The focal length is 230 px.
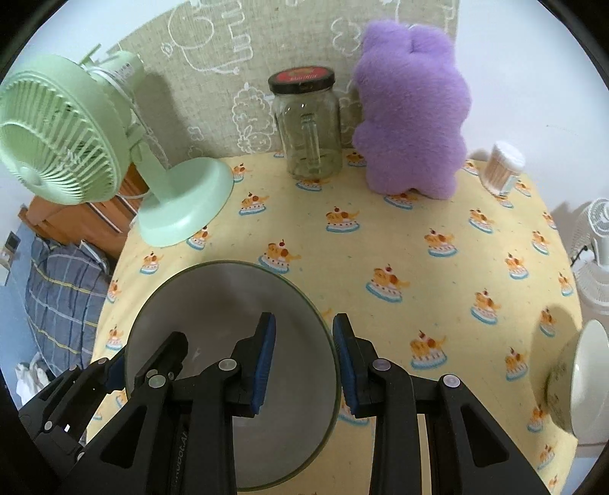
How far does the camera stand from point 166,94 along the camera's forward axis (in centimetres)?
24.7

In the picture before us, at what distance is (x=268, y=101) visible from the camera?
0.894 feet

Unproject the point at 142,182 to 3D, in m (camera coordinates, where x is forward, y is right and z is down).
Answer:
(0.384, -0.330, -0.163)

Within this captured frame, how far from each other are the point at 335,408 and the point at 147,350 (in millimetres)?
114

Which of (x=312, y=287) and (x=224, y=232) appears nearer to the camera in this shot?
(x=312, y=287)

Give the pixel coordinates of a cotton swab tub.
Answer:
(502, 167)

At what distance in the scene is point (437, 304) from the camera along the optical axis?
0.650ft

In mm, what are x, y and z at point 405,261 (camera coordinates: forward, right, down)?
(225, 106, 0)

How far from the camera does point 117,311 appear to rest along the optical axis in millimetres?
241

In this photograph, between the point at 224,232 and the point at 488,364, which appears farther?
the point at 224,232

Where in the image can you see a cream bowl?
(578, 376)

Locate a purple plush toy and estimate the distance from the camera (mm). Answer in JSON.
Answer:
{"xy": [414, 110], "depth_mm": 178}

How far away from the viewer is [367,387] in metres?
0.070

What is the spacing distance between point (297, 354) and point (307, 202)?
19.9 centimetres

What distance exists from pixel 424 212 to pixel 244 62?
0.301 meters

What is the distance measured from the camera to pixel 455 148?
0.191m

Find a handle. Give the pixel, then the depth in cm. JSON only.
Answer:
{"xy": [308, 129], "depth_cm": 21.5}

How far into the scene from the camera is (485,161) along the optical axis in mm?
288

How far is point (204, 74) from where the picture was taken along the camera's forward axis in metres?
0.228

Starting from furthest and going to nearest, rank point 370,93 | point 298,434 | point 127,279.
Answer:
point 127,279
point 370,93
point 298,434

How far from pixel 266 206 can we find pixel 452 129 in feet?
0.783
